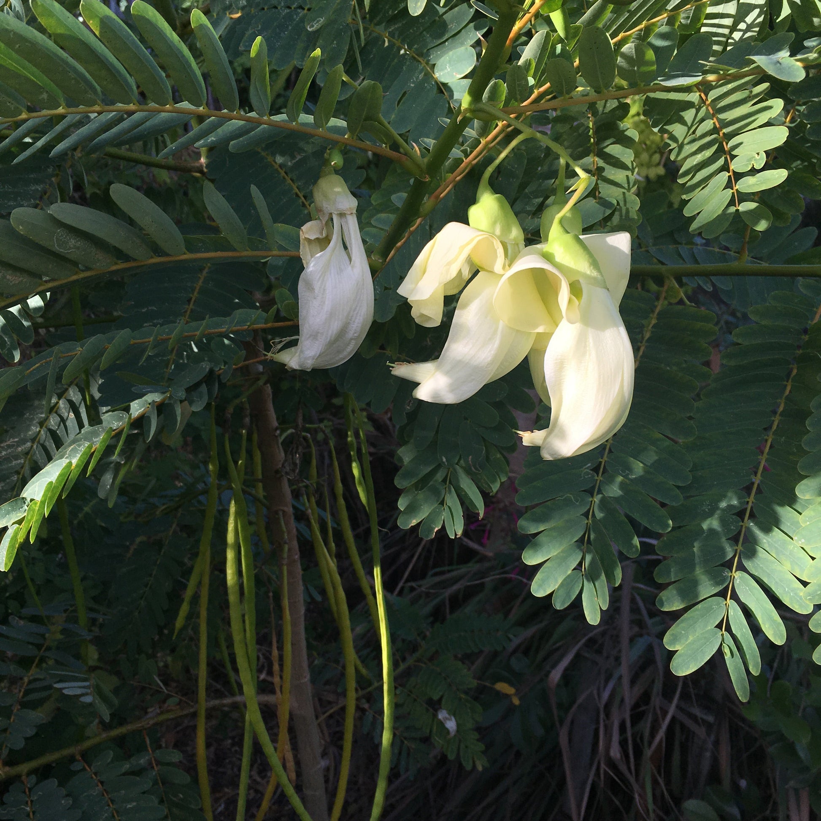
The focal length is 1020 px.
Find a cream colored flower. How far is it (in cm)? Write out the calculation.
Position in the image: (586, 348)
Endpoints: (573, 455), (599, 235)
Size in the image = √((599 - 573)² + (455 - 235)²) = 222 px
True size ≈ 6.3 cm
Distance from the camera = focal length · true size / size in the image = 1020 · 6.3 / 222 = 28.9 cm
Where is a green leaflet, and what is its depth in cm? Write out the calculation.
Position in the image: (60, 238)
Endpoints: (12, 212), (114, 264)
Size in the image = √((114 - 12)² + (264 - 212)²) = 114 px
True size ≈ 3.8 cm
Distance from the camera = focal length · true size / size in the image = 1020 · 3.8 / 114 = 34.0 cm
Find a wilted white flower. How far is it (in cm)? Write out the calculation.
Position in the image: (331, 282)
Endpoints: (324, 366), (339, 177)
Size in the image = √((339 - 324)² + (366 - 177)²) = 190 px
True size ≈ 5.9 cm
Distance from the camera = focal length · true size / size in the image = 1020 · 5.9 / 190 = 31.7 cm
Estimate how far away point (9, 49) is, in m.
0.289
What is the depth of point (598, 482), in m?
0.437
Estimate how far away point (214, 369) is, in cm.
41.5
